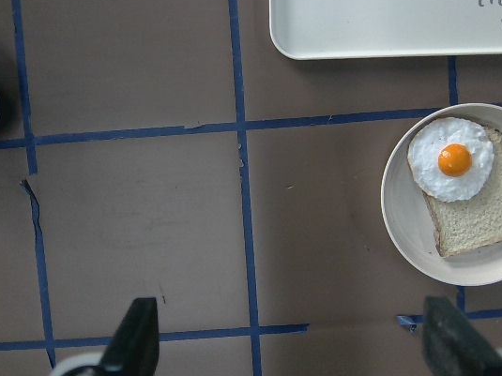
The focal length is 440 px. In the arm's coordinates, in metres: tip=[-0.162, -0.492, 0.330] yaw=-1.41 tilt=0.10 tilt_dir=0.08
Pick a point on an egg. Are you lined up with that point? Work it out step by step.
Egg: pixel (451, 151)
Going straight down, the gripper lands at: (264, 198)
Error right in the picture ≈ 0.196 m
Error up in the picture ≈ 0.049 m
Picture right, in the arm's axes = (cos(yaw), sin(yaw)) = (cos(-1.41), sin(-1.41)) = (0.160, -0.987)
Picture up, in the arm's axes = (-sin(yaw), cos(yaw)) = (0.987, 0.160)
Move = error right × picture right + error up × picture up = 0.196 × (0.160, -0.987) + 0.049 × (0.987, 0.160) = (0.080, -0.186) m
Goal = tip + move = (-0.162, -0.492) + (0.080, -0.186) = (-0.082, -0.678) m
Length of the move = √(0.080² + (-0.186)²) = 0.202 m
Lined up (within 0.02 m)? 0.202 ≥ 0.02, so no
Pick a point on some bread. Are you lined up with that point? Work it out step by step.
Bread: pixel (497, 216)
Going straight down, the gripper lands at: (264, 198)
Error right in the picture ≈ 0.254 m
Error up in the picture ≈ -0.023 m
Picture right, in the arm's axes = (cos(yaw), sin(yaw)) = (cos(-1.41), sin(-1.41)) = (0.160, -0.987)
Picture up, in the arm's axes = (-sin(yaw), cos(yaw)) = (0.987, 0.160)
Move = error right × picture right + error up × picture up = 0.254 × (0.160, -0.987) + (-0.023) × (0.987, 0.160) = (0.018, -0.254) m
Goal = tip + move = (-0.162, -0.492) + (0.018, -0.254) = (-0.144, -0.746) m
Length of the move = √(0.018² + (-0.254)²) = 0.255 m
Lined up (within 0.02 m)? 0.255 ≥ 0.02, so no
